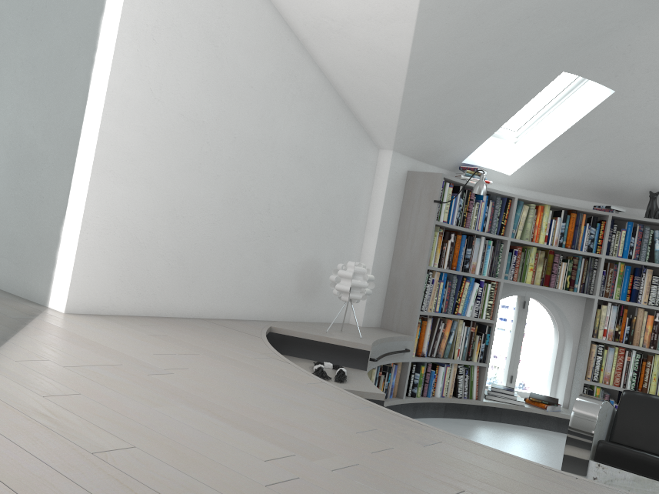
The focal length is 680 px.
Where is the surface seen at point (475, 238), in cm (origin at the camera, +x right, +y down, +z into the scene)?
(130, -7, 610)

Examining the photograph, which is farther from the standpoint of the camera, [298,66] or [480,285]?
[480,285]

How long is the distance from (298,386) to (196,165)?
1848mm

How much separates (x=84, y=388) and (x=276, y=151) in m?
2.77

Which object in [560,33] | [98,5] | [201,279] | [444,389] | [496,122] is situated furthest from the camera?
[444,389]

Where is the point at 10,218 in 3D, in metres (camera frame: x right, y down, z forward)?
(-1.93, -0.17, 4.11)

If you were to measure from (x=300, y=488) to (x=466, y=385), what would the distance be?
4.65 m

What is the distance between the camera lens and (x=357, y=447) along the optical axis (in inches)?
84.5

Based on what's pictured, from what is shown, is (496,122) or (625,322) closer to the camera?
(496,122)

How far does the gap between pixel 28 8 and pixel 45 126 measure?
890mm

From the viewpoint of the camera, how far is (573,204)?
662 cm

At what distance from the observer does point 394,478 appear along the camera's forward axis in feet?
6.26

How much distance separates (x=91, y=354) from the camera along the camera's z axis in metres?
2.77

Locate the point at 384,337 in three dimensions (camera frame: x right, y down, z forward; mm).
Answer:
(411, 680, 5166)

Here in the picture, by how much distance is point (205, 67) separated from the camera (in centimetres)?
414

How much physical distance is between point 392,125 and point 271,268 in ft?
4.83

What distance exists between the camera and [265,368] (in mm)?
3124

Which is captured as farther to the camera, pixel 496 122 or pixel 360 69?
pixel 496 122

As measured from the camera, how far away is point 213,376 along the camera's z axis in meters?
2.77

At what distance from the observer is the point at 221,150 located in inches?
171

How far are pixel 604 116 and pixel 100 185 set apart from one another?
413 centimetres

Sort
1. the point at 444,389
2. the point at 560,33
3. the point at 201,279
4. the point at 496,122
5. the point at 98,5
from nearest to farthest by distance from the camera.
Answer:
the point at 98,5 → the point at 201,279 → the point at 560,33 → the point at 496,122 → the point at 444,389

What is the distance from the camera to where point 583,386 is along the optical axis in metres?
6.25
